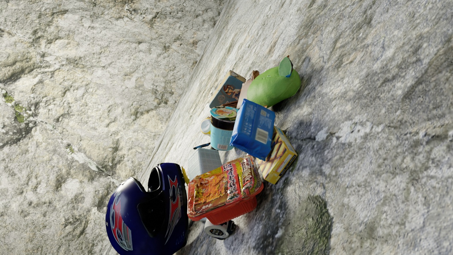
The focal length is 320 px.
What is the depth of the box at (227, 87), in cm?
130.4
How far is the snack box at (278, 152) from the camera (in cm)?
76.1
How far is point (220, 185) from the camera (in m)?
0.739
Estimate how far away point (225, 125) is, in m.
0.991
